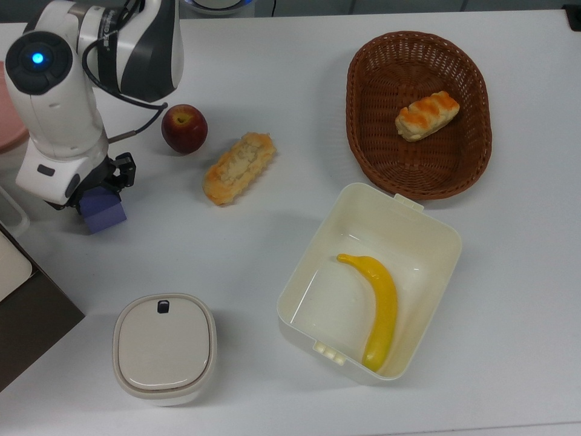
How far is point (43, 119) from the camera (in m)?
0.580
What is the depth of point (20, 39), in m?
0.559
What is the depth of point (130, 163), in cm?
80.0
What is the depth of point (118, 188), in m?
0.835
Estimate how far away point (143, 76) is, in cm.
62.5
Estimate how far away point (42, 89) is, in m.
0.551
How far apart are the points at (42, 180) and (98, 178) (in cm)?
9.2
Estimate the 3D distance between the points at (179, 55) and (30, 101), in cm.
18.0
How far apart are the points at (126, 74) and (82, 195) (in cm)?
24.4
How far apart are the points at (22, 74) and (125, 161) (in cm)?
26.2
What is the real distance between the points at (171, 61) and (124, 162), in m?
0.219
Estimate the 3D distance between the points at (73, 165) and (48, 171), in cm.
3.1
